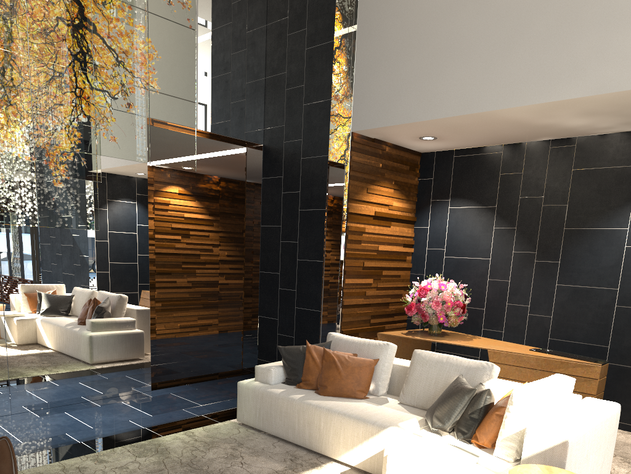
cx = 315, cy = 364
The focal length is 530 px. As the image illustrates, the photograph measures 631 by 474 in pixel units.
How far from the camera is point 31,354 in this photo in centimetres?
487

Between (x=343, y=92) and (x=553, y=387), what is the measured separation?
3.88m

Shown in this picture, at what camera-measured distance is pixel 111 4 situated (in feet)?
13.0

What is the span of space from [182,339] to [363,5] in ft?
18.9

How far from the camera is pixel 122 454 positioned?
4023 millimetres

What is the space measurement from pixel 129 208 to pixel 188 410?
2.09 metres

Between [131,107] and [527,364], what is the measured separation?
4.06 m

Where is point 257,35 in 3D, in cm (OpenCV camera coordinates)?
(-65, -374, 604)

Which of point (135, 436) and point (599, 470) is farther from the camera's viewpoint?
point (135, 436)

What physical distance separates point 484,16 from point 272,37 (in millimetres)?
2652

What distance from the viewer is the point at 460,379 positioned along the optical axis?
3.78 m

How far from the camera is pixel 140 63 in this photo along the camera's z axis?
4.20m

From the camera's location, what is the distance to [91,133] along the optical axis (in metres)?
4.03

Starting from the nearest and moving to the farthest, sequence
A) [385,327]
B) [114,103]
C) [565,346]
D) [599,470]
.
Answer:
[599,470], [114,103], [565,346], [385,327]

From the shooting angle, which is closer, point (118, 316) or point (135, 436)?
point (135, 436)

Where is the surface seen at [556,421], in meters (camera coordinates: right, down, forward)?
(1.39, 0.33, 3.06)

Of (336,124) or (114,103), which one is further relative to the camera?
(336,124)

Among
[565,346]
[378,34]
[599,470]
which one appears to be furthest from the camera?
[565,346]

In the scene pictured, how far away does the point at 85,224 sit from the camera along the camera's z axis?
162 inches

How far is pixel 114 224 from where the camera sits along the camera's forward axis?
5215 mm

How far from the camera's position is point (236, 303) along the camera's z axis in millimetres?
10198

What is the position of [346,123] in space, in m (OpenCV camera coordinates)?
(0.32, -2.49, 5.49)

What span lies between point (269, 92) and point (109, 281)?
2.93 meters
